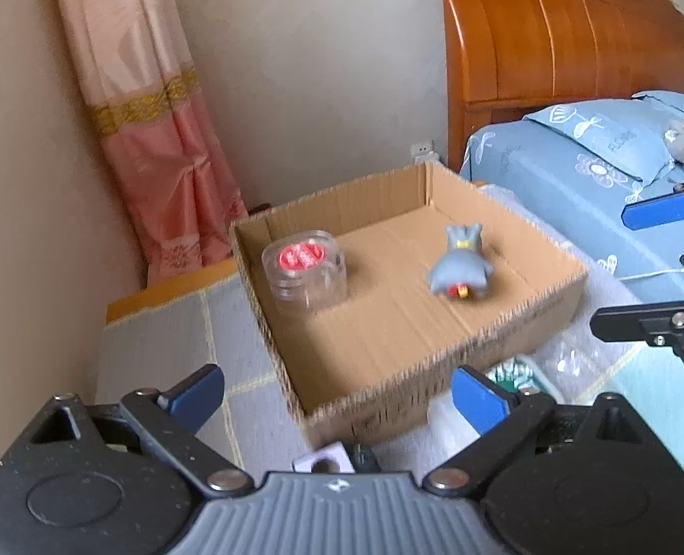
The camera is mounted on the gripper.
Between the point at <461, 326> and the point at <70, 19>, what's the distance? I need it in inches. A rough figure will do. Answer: Straight line: 30 inches.
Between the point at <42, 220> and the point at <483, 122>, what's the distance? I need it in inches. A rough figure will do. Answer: Straight line: 42 inches.
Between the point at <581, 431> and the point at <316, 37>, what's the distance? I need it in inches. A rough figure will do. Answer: Straight line: 42 inches.
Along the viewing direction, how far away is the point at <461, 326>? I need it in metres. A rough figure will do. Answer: Approximately 0.31 metres.
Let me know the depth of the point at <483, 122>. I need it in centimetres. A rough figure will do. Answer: About 97 centimetres.
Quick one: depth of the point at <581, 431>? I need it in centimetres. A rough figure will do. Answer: Looks like 7 centimetres.
